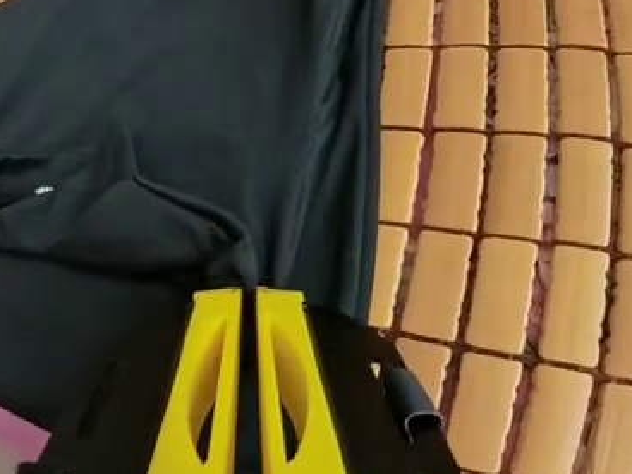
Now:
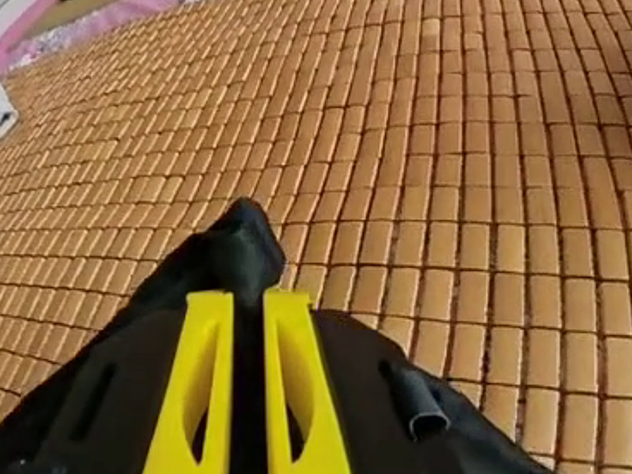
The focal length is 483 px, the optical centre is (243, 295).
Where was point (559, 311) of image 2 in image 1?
[600, 23]
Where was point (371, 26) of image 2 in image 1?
out of view
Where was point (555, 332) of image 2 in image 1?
[597, 52]
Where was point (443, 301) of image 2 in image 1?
[419, 18]
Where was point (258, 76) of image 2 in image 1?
out of view
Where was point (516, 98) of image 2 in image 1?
out of view
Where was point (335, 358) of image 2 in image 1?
on the gripper
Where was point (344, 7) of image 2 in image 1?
out of view
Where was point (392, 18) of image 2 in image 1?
out of view
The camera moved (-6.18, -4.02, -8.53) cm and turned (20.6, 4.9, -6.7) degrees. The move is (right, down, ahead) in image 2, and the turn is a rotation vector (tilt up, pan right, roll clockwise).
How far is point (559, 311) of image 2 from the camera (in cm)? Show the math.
In image 1: (600, 23)
Lens distortion: too large to triangulate
Depth by eye: about 25.4 cm
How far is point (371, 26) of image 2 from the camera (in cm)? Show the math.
In image 1: out of view, so can't triangulate
Depth by eye: about 50.6 cm
